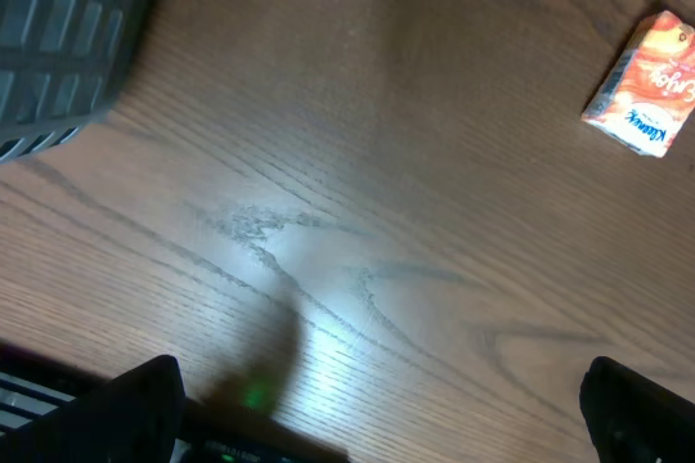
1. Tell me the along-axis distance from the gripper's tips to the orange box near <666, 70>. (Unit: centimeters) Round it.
Around 20 cm forward.
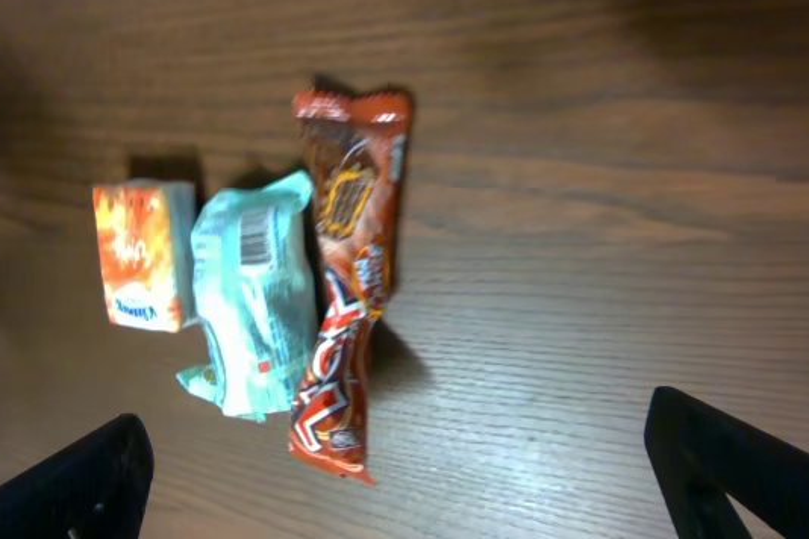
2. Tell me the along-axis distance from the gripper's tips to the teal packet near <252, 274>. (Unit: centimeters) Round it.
Around 12 cm forward.
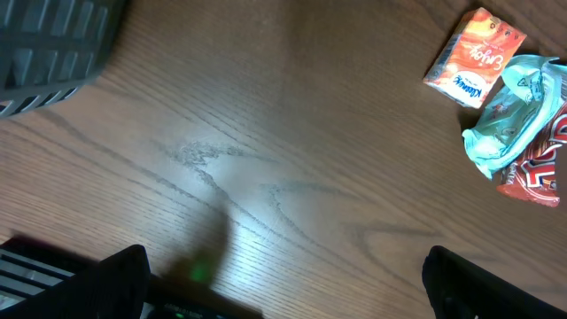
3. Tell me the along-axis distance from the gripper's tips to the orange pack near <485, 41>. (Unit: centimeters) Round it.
Around 20 cm forward.
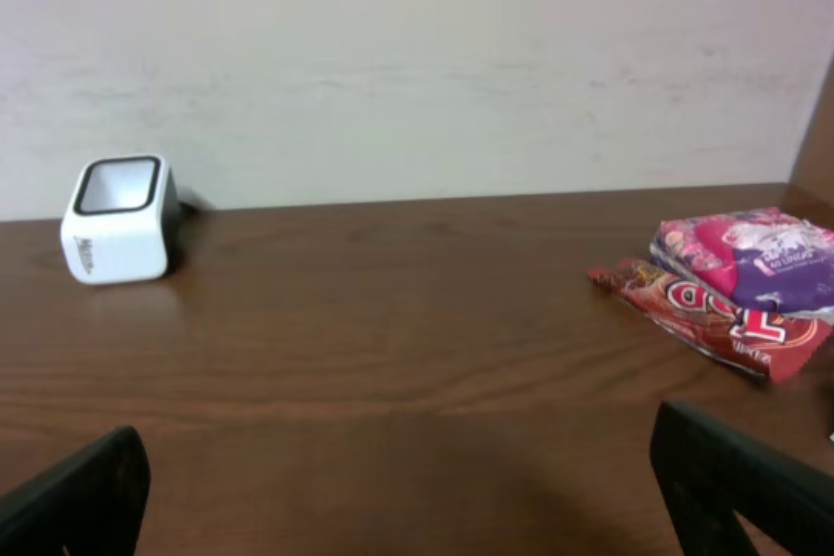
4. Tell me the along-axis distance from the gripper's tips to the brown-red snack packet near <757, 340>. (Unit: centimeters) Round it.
Around 20 cm forward.
